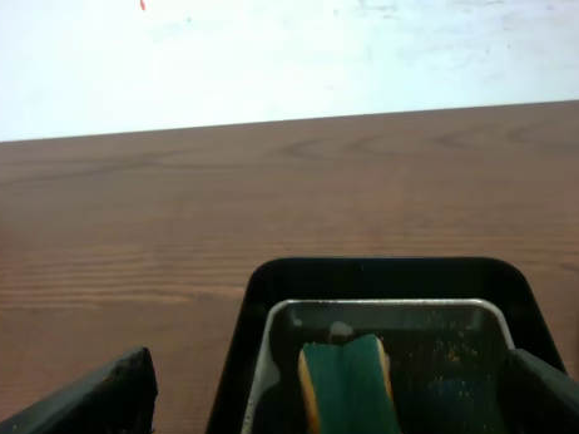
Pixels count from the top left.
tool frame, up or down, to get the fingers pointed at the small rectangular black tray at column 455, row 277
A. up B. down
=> B
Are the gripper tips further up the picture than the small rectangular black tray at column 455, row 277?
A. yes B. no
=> B
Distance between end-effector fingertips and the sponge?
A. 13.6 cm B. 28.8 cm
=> A
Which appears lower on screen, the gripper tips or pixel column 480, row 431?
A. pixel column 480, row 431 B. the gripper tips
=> A
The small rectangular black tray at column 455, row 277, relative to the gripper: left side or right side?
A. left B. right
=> B
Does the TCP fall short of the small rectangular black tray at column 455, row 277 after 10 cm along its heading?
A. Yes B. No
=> A
